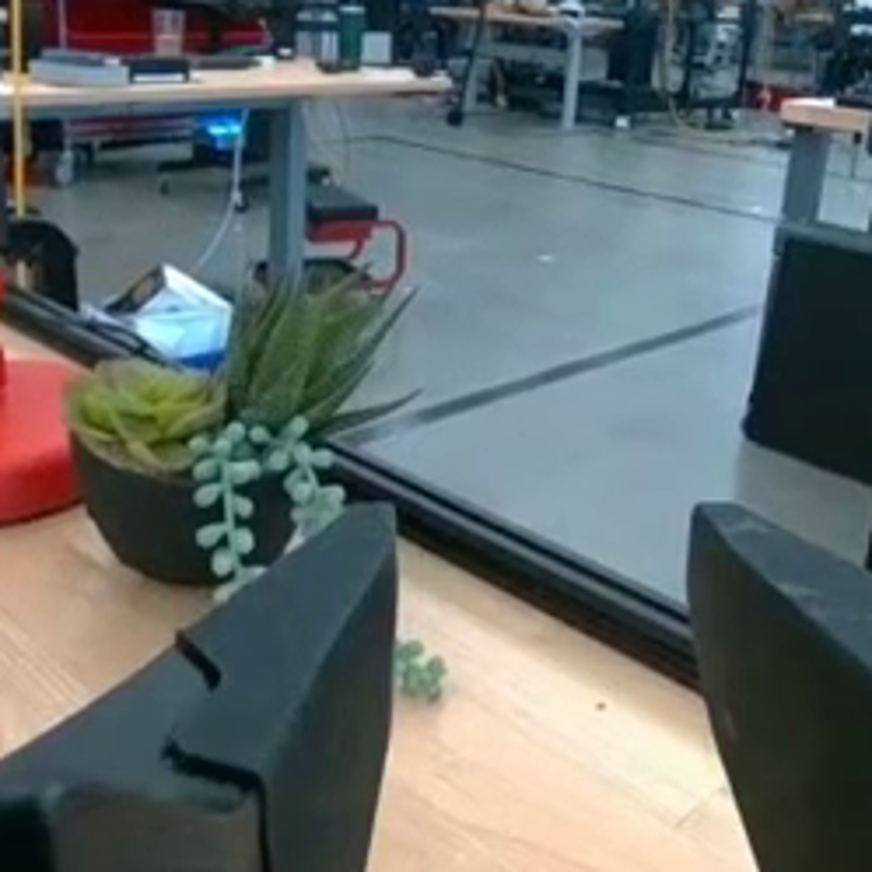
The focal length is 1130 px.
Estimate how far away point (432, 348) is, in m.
3.176
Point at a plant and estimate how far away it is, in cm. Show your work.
Pixel: (138, 404)
Opposite edges: (69, 402), (206, 430)
Span in pixels = sqrt((206 - 69)**2 + (430 - 402)**2) = 140 px
Physical span ~ 5.6 cm
Distance from the camera = focal length * physical span / span in pixels = 1130 * 5.6 / 140 = 45.2 cm
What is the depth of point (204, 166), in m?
4.959
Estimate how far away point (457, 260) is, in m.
4.006
